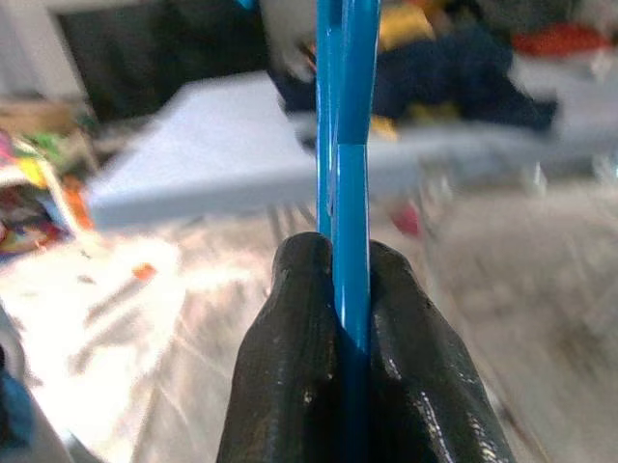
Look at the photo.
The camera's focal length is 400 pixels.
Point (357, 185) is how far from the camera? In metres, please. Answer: approximately 0.078 m
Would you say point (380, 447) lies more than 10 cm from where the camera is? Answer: no
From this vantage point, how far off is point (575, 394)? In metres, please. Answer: approximately 0.913 m
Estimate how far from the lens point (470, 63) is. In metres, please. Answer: approximately 0.464 m
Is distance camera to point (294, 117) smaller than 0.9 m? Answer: yes
